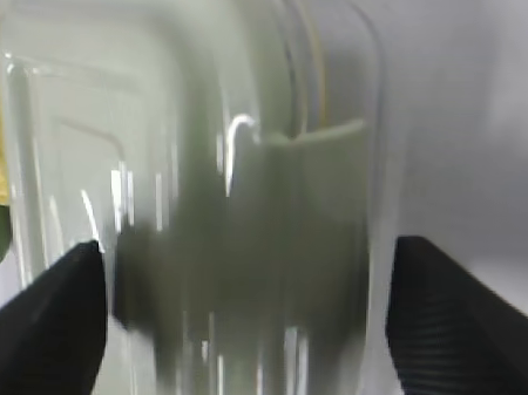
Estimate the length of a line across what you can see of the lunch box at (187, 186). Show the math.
Physical size ≈ 10.0 cm
Edges: (11, 186), (399, 186)
Size in the image = 399 − 11 = 388 px
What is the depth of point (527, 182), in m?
0.119
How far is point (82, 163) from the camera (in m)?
0.124
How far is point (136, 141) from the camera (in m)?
0.106
